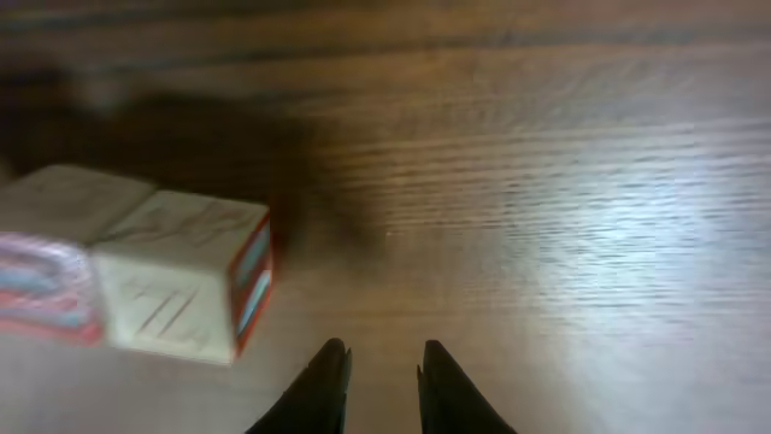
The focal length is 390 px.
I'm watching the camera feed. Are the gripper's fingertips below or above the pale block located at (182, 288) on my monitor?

below

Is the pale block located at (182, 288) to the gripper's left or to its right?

left

